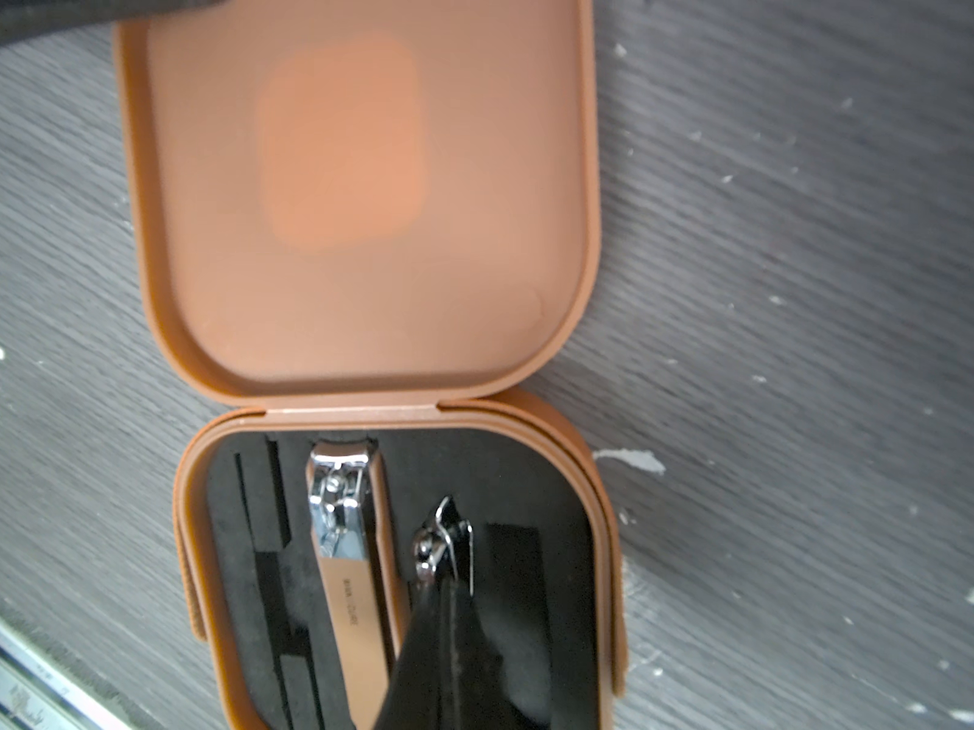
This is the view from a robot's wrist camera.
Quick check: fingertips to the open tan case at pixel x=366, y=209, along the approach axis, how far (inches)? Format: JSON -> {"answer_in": 1.3}
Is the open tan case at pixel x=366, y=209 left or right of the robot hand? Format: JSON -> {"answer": "left"}
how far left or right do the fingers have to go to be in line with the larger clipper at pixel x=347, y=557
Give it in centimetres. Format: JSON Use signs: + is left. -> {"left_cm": 2.6}
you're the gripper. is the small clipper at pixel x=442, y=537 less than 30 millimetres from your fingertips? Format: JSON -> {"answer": true}
